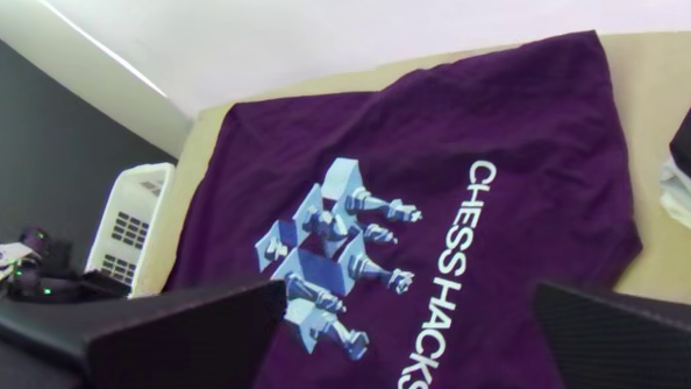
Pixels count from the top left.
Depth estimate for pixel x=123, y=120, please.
The camera is 146.3 centimetres from pixel x=123, y=120.
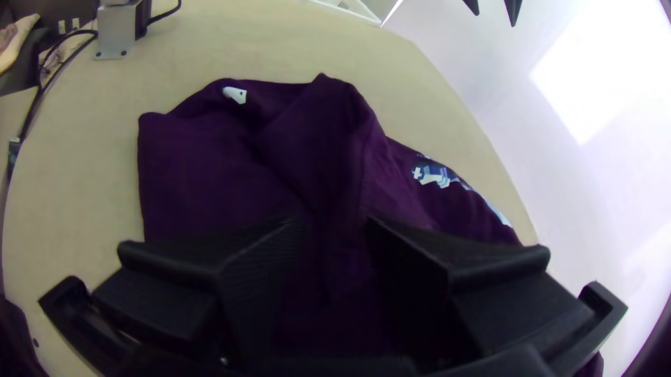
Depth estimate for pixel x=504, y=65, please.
The camera is 51.5 centimetres from pixel x=504, y=65.
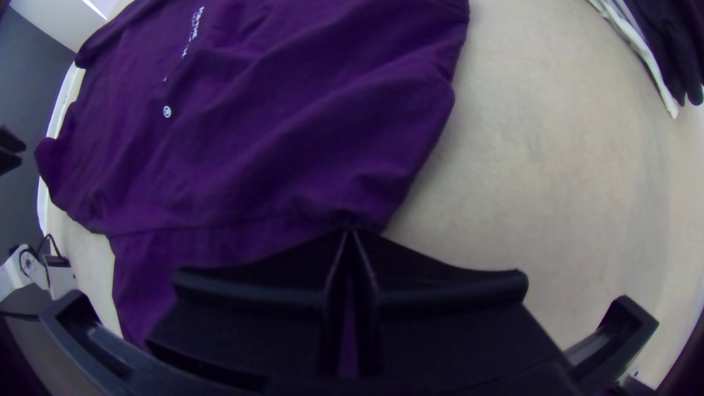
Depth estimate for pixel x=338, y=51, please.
The camera is 12.2 centimetres from pixel x=338, y=51.
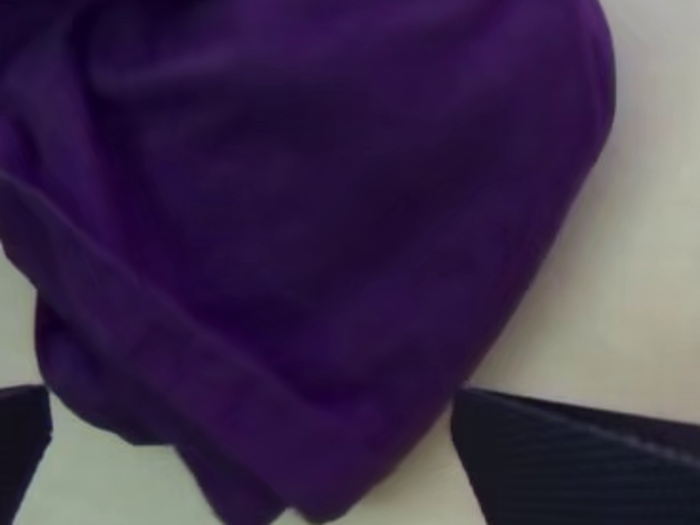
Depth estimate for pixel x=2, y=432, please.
The camera is 8.3 centimetres from pixel x=2, y=432.
